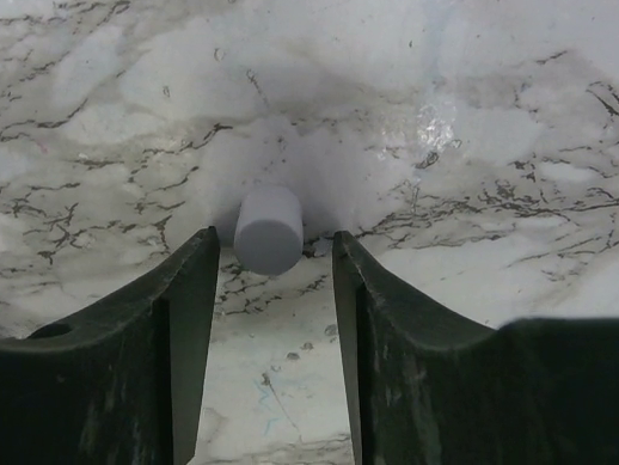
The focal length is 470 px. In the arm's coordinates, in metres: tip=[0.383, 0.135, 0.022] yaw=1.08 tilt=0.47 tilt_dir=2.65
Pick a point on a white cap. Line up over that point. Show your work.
White cap: pixel (269, 226)
Going straight down, the gripper lands at: (274, 242)
Offset right in the picture ~ 0.000 m
Offset up in the picture ~ 0.013 m
Picture right, in the arm's axes = (cos(yaw), sin(yaw)) = (cos(1.08), sin(1.08)) = (0.471, 0.882)
Picture up, in the arm's axes = (-sin(yaw), cos(yaw)) = (-0.882, 0.471)
Move = offset right * picture right + offset up * picture up = 0.000 * (0.471, 0.882) + 0.013 * (-0.882, 0.471) = (-0.011, 0.006) m
New position = tip + move = (0.383, 0.135) + (-0.011, 0.006) = (0.372, 0.141) m
Length of the move = sqrt((-0.011)**2 + 0.006**2) = 0.013 m
Lined up before moving (within 0.02 m)? 0.013 < 0.02, so yes
